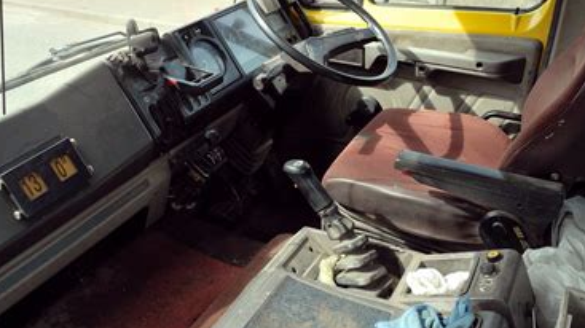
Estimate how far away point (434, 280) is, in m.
1.36
